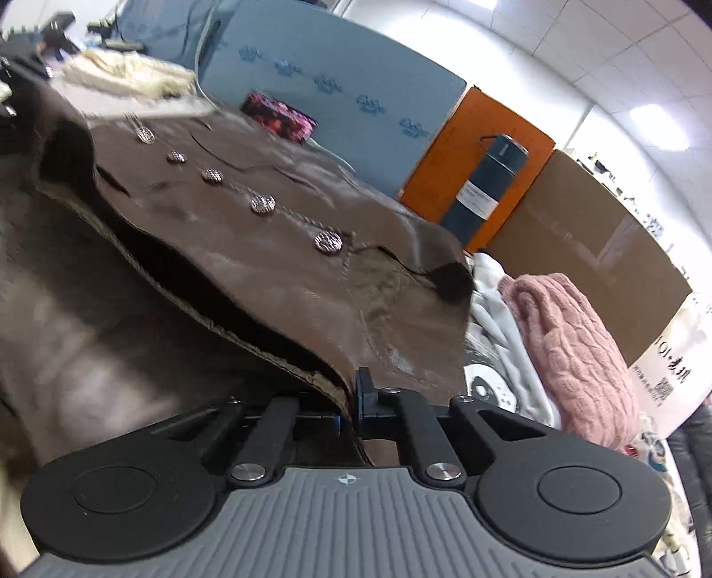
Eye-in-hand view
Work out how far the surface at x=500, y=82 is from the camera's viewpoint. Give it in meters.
2.988 m
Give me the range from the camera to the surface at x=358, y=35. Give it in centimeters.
46.0 cm
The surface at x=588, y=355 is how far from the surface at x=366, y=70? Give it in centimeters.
55.5 cm
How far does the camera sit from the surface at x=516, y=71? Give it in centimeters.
285.6 cm
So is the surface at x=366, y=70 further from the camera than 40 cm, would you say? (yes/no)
Yes
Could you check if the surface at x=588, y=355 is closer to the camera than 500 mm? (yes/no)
Yes
